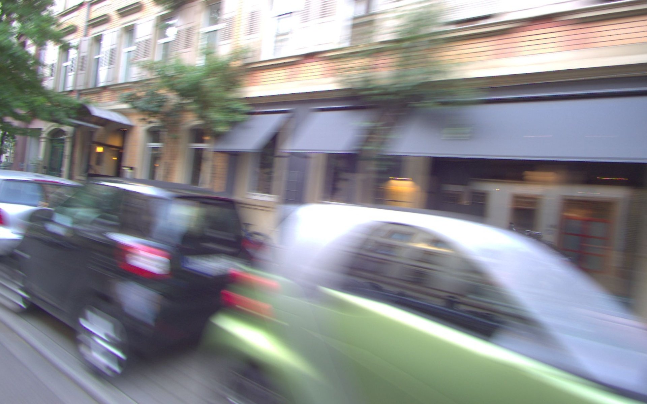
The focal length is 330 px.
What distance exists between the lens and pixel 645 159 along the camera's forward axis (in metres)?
3.78

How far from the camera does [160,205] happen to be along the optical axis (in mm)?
2700

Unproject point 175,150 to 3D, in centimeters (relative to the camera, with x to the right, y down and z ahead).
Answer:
(-445, -172, 989)

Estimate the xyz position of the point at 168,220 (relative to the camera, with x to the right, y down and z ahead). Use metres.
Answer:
(-1.27, 0.07, 2.69)

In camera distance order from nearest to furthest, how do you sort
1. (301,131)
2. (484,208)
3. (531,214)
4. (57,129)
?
(484,208) < (301,131) < (531,214) < (57,129)

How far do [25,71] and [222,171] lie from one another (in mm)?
6140

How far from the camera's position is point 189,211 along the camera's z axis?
9.47 feet

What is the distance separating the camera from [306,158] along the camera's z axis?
7.08 m

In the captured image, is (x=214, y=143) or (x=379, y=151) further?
(x=214, y=143)

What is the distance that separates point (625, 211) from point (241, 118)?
23.6 feet

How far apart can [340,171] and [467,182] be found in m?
6.94

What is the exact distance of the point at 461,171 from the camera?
6359 mm

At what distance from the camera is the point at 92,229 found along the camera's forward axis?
9.36ft

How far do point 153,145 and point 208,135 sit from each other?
11.4 ft

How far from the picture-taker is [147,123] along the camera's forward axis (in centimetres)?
967

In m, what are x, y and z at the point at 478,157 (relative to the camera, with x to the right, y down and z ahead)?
(2.17, -0.73, 4.71)

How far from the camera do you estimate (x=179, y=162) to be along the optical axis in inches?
386

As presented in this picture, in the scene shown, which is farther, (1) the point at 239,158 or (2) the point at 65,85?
(2) the point at 65,85

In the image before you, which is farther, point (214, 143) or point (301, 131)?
point (214, 143)

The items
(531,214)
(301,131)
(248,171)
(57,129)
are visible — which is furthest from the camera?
(57,129)

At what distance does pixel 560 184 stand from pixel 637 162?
1230mm

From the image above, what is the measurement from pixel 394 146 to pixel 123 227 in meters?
4.13

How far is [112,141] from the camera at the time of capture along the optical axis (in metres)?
12.3
